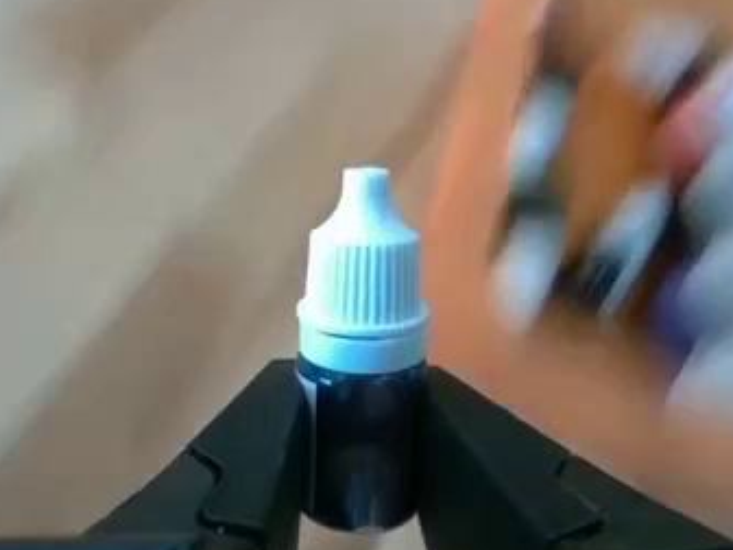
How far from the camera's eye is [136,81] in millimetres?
197

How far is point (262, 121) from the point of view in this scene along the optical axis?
0.206 m

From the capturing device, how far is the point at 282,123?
208 mm

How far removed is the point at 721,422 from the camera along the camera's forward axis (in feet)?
0.718

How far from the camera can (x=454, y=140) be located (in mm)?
227

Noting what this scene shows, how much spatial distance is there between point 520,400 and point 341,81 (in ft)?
0.360

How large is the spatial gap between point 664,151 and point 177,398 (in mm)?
189

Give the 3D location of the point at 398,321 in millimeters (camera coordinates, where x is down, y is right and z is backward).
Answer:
(6, 4, -90)

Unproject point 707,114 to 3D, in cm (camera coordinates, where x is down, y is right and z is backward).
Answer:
(-5.6, 11.8, -25.6)

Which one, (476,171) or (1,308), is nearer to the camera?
(1,308)

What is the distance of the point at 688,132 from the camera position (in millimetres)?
256

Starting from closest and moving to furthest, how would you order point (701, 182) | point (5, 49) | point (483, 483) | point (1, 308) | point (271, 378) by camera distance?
point (483, 483)
point (271, 378)
point (1, 308)
point (5, 49)
point (701, 182)

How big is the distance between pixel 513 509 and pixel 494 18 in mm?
220

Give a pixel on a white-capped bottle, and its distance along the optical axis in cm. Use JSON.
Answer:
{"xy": [363, 352], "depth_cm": 8.9}

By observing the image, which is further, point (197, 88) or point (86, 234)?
point (197, 88)

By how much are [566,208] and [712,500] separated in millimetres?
95

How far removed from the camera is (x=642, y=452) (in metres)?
0.205

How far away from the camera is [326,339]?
0.295 feet
